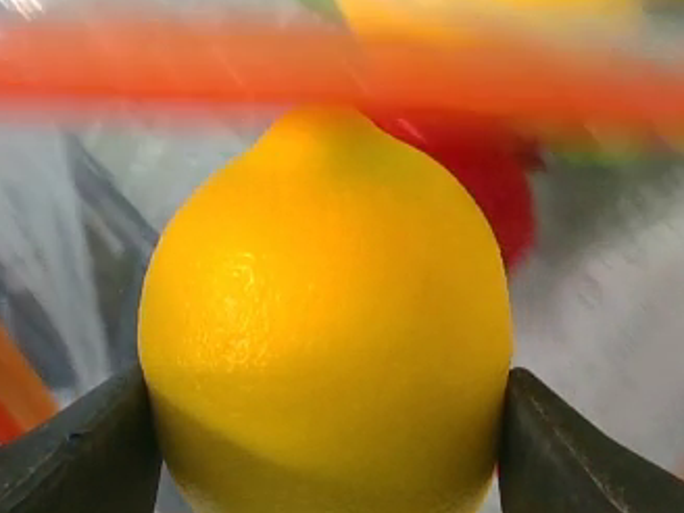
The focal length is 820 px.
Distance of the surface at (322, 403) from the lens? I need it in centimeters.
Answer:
11.3 centimeters
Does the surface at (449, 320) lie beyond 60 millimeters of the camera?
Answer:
Yes
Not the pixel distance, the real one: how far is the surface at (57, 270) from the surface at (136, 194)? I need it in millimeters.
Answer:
104 millimeters
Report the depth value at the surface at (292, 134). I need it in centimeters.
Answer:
12.3 centimeters
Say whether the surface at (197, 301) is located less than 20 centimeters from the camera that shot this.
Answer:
Yes
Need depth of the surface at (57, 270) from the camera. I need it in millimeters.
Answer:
552 millimeters
